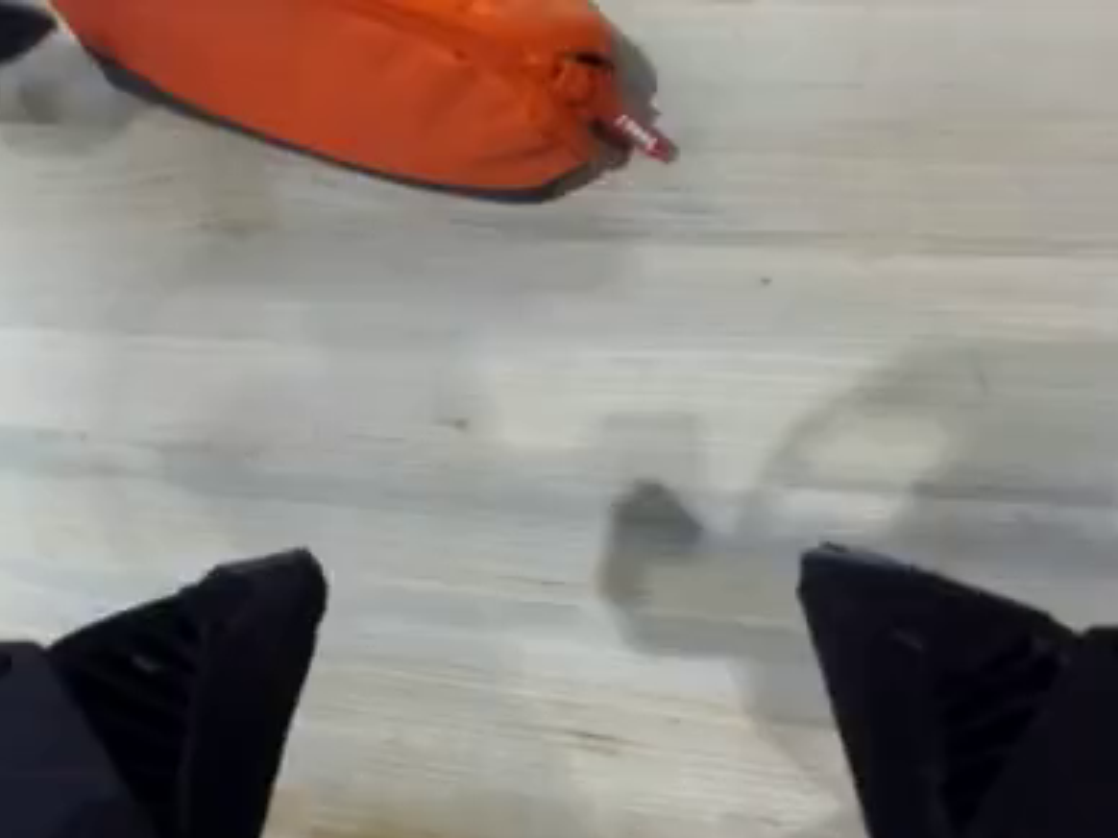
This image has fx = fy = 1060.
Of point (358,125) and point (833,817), point (833,817) is lower.
